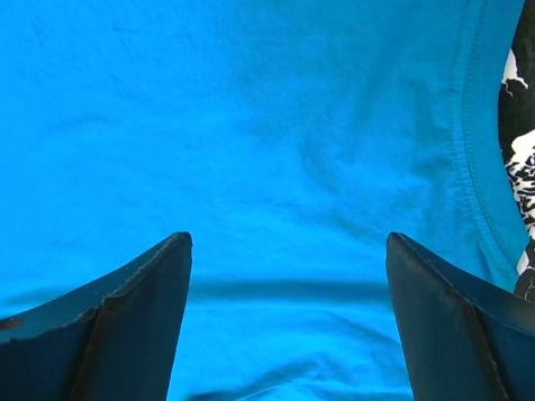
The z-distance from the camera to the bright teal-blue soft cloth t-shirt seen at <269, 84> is twenty-two centimetres.
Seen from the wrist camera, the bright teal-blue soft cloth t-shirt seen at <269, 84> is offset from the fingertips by one centimetre left.
